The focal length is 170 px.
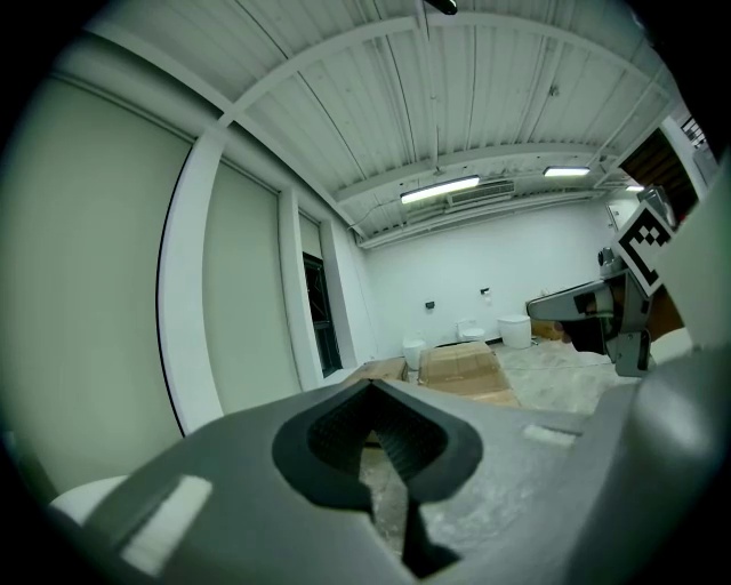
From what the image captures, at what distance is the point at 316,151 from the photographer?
1.46 m

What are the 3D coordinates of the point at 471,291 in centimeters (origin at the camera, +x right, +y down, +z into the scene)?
(191.6, -3.4, 284.5)

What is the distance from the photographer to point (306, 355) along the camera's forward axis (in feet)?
4.42

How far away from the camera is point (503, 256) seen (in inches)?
105.48

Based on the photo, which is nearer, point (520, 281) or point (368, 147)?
point (368, 147)

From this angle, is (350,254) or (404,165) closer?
(404,165)

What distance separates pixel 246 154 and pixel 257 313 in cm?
133.4

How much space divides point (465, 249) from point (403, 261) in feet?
3.95

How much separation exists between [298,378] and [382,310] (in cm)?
219.7

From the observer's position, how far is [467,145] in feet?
5.07

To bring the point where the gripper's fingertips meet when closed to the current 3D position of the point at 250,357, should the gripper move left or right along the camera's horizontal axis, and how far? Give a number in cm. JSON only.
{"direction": "left", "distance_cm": 78.9}

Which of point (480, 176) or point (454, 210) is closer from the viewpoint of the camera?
point (480, 176)

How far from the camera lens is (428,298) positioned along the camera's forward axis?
3.08 m

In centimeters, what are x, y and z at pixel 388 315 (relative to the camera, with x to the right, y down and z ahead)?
(44.3, 42.6, 326.2)

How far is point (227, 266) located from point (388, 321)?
274.9cm

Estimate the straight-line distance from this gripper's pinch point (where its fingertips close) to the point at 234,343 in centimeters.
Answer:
120.3

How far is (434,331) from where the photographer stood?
9.832 feet

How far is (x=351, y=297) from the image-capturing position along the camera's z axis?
7.675ft

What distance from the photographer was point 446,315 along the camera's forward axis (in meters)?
2.96

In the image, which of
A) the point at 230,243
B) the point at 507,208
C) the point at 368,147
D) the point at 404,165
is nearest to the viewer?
the point at 230,243

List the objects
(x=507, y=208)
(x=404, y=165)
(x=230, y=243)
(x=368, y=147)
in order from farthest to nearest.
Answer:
(x=507, y=208) > (x=404, y=165) > (x=368, y=147) > (x=230, y=243)

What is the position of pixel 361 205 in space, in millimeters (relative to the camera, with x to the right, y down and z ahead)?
(-68, -1399, 2527)

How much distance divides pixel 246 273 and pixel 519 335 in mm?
3434

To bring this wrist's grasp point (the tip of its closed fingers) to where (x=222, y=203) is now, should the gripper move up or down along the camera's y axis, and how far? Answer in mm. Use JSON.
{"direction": "up", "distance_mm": 724}

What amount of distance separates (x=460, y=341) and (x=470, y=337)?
1.196 ft

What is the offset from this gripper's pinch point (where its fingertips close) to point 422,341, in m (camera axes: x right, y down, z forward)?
(0.954, 0.758, 2.698)

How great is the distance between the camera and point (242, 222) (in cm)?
114.7
